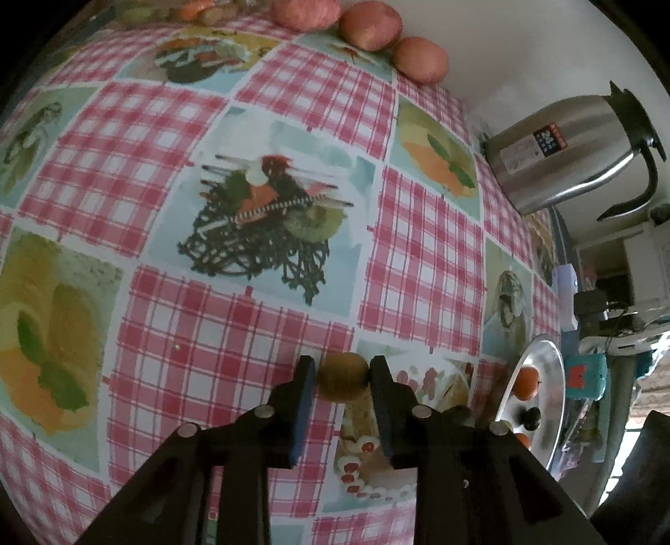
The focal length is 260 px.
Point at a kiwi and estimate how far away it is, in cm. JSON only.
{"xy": [315, 224], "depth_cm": 14.1}
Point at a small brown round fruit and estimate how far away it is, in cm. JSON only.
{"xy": [343, 375], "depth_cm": 11.5}
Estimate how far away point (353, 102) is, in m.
0.171
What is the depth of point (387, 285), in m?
0.157
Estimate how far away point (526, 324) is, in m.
0.240
